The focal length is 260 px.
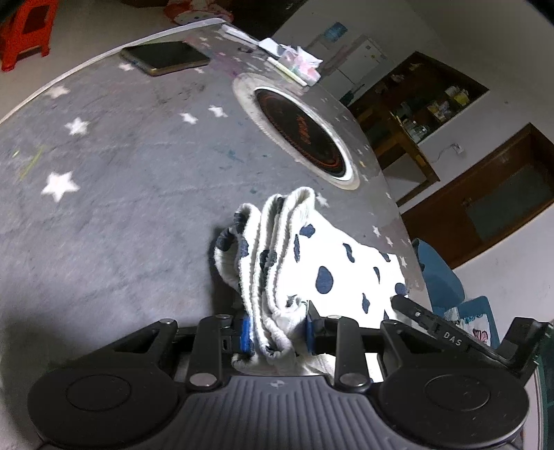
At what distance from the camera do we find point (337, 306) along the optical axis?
7.16 inches

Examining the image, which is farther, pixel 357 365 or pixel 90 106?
pixel 90 106

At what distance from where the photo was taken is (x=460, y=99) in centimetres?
226.2

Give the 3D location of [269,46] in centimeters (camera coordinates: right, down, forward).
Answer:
(-2.9, -62.9, 65.0)

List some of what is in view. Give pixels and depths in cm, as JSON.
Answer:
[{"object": "dark tablet", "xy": [166, 57], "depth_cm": 26.5}, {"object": "grey star-patterned table", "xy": [121, 208], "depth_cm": 14.9}]

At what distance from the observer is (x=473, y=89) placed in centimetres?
210.7

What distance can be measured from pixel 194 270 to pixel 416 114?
384.1cm

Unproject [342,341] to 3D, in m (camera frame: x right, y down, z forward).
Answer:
(0.022, 0.034, 0.082)

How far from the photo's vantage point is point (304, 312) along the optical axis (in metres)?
0.133

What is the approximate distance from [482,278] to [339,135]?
5.760 feet

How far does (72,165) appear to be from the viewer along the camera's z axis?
0.435 feet

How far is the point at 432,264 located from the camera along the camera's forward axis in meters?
1.217

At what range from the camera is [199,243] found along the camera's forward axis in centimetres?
18.0

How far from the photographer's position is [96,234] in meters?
0.129

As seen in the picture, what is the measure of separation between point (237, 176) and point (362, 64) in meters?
4.613

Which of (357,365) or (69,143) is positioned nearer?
(357,365)

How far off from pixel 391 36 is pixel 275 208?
17.056 feet

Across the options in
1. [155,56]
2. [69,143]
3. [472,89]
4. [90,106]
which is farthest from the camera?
[472,89]
